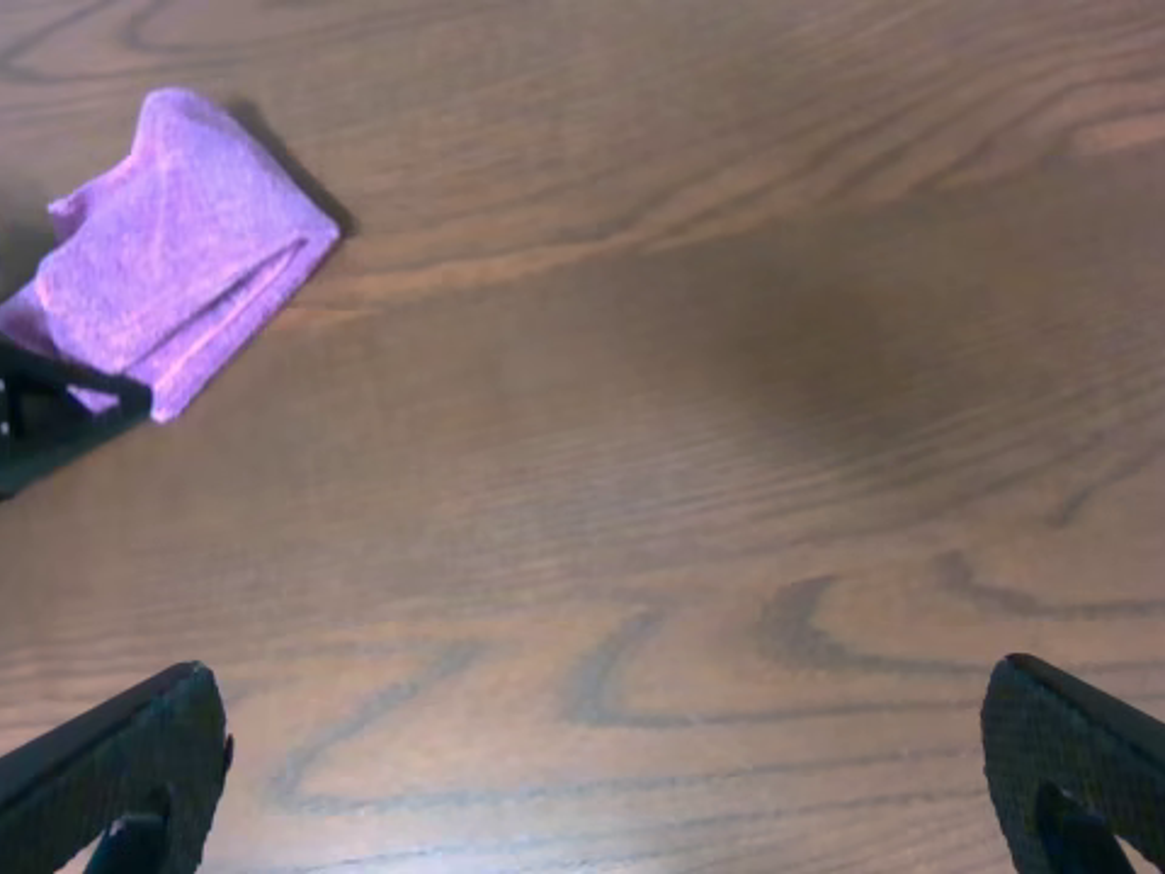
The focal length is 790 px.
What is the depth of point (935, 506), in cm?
34.8
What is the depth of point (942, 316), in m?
0.376
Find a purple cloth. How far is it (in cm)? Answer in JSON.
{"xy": [195, 239], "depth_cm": 40.0}
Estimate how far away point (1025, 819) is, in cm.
8.2
